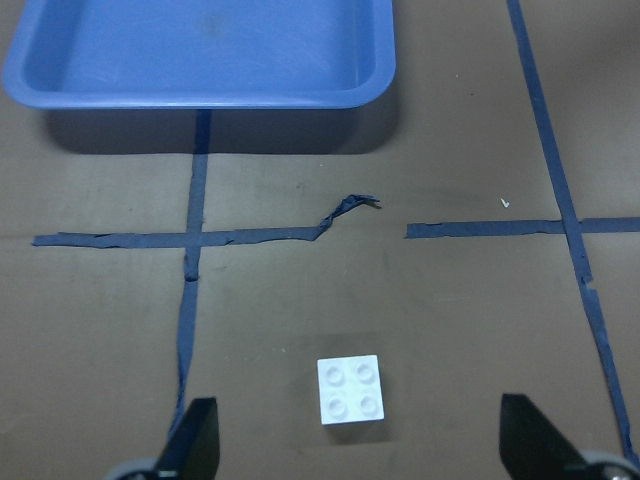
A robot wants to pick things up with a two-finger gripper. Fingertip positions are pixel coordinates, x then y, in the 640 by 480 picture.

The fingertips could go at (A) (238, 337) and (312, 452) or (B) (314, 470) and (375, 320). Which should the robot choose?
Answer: B

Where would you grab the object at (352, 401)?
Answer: [[300, 393], [396, 389]]

